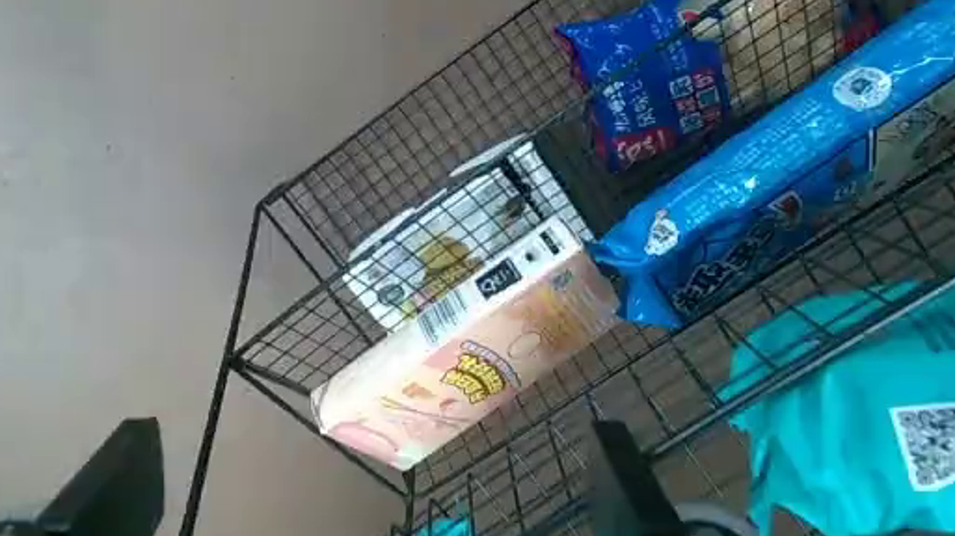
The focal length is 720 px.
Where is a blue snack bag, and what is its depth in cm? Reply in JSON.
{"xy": [849, 134], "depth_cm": 31.2}
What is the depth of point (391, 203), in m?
0.535
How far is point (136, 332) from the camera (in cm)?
57.0
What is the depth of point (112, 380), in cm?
57.9
